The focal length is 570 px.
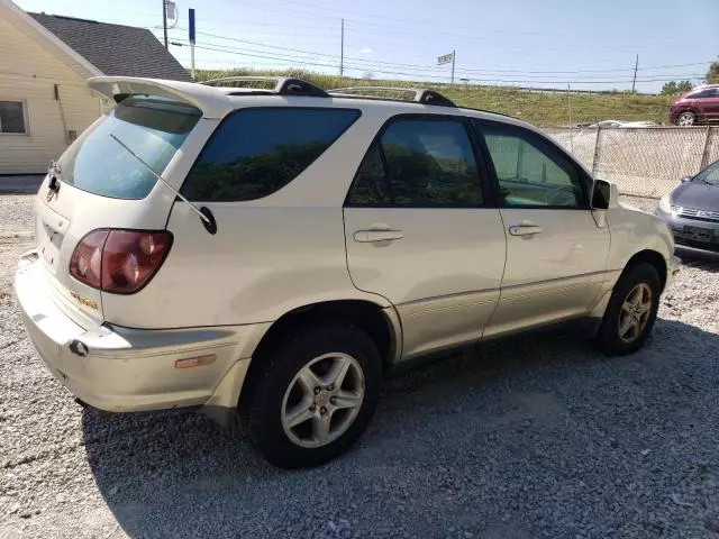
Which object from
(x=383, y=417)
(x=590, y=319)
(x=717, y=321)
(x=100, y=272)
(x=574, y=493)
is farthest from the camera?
(x=717, y=321)

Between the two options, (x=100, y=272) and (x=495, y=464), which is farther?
(x=495, y=464)

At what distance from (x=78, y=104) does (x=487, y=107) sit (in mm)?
23280

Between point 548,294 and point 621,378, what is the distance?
972 mm

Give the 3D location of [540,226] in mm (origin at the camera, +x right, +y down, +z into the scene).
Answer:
(1142, -272, 3611)

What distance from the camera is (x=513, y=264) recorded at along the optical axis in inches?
137

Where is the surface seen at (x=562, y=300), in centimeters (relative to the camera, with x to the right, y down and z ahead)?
(138, 21, 391)

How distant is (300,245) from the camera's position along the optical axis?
2.60m

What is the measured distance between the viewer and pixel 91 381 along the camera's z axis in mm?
2340

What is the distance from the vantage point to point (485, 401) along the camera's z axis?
147 inches

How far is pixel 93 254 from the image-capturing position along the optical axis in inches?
93.3

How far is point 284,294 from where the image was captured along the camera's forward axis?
102 inches

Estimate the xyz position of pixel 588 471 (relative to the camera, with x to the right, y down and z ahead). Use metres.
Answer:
(1.19, 1.05, 2.99)

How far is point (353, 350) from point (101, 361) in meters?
1.15

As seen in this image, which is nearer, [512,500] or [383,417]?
[512,500]

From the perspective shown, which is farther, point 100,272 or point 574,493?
point 574,493

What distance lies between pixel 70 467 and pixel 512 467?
2238mm

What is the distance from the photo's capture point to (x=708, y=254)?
7426 millimetres

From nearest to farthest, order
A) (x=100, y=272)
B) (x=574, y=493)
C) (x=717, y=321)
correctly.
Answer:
(x=100, y=272) < (x=574, y=493) < (x=717, y=321)

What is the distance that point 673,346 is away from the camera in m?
4.78

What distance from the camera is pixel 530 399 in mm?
3787

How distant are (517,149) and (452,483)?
85.5 inches

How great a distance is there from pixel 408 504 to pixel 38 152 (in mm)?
17407
